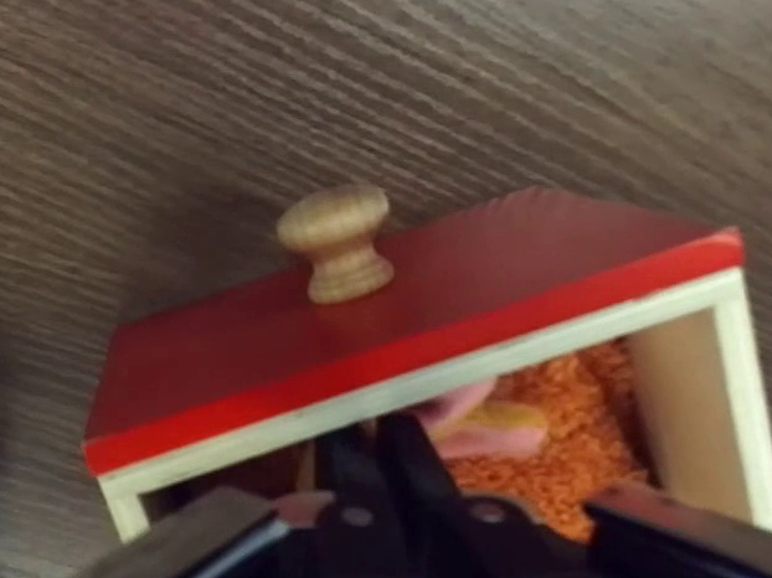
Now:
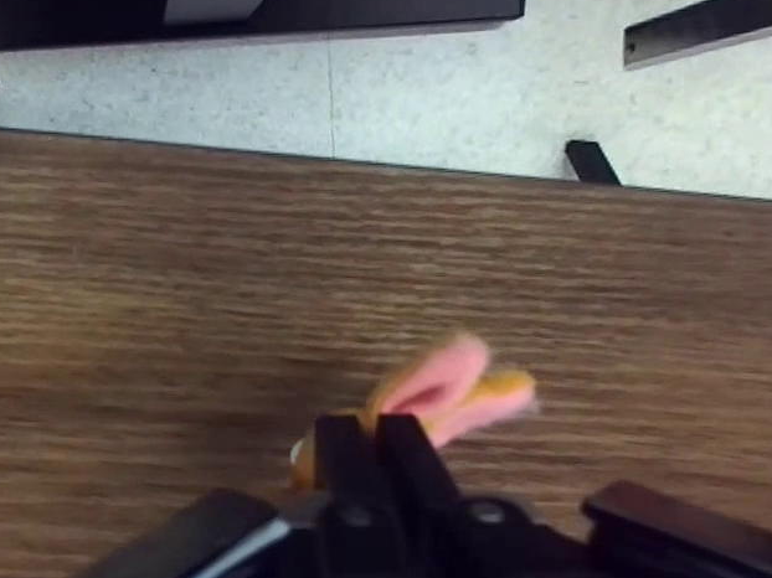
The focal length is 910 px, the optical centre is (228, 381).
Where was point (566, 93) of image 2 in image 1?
out of view
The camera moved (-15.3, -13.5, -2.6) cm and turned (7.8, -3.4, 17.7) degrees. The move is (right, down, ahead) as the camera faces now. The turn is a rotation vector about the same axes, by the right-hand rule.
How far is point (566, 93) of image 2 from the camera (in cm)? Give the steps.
Same point in image 1: out of view, so can't triangulate
Depth ≈ 84.2 cm
